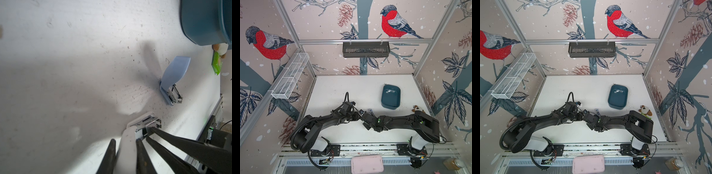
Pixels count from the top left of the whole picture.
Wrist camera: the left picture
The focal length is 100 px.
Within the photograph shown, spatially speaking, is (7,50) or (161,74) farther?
(161,74)

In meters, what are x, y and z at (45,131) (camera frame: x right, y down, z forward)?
(-0.055, 0.033, 0.085)

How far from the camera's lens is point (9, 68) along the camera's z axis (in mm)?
72

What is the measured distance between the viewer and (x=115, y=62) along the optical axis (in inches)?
4.52

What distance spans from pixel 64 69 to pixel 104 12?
0.07 meters

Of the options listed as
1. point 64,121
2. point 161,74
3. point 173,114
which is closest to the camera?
point 64,121

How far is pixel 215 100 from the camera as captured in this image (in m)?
0.41

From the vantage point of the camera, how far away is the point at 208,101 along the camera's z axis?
1.148ft

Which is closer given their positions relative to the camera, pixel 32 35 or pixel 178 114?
pixel 32 35

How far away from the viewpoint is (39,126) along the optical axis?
83 millimetres

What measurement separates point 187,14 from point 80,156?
268 millimetres

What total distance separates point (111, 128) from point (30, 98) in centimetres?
7.9

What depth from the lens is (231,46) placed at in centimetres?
42.6

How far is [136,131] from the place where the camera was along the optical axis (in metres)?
0.12

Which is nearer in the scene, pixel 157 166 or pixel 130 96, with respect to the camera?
pixel 130 96

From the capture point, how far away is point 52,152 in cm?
8.9

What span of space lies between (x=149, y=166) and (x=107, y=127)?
0.06m

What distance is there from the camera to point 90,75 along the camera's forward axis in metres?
0.10

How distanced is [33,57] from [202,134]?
1.485ft

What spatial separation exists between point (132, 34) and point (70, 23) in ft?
0.23

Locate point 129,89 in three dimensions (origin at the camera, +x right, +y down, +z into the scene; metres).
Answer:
(0.018, 0.003, 0.129)

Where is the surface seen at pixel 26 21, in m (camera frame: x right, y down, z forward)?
(-0.060, -0.042, 0.075)

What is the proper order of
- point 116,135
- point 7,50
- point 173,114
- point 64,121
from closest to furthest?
1. point 7,50
2. point 64,121
3. point 116,135
4. point 173,114
